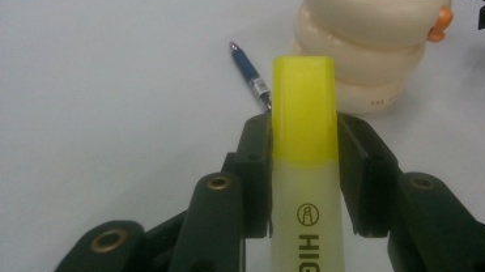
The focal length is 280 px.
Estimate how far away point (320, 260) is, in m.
0.076
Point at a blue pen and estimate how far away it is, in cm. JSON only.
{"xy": [260, 90], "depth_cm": 22.5}
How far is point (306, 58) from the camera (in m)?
0.092
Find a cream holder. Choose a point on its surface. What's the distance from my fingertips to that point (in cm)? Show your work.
Where the fingertips would meet: pixel (301, 139), depth: about 11.4 cm
Cream holder: pixel (367, 17), depth: about 16.8 cm
Ahead = object depth - fingertip depth = 16.8 - 11.4 = 5.4 cm
Right of the fingertips: about 4.4 cm
Down from the fingertips: about -6.9 cm
Distance = sqrt(ahead^2 + right^2 + down^2) = sqrt(5.4^2 + 4.4^2 + (-6.9)^2) = 9.8 cm
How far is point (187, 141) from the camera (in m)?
0.196
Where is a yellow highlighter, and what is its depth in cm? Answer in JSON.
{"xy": [306, 236], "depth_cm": 7.8}
